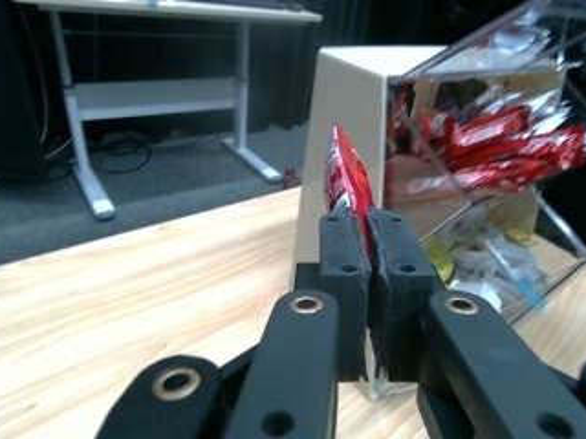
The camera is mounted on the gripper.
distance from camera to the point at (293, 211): 0.557 m
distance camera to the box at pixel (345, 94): 0.258 m
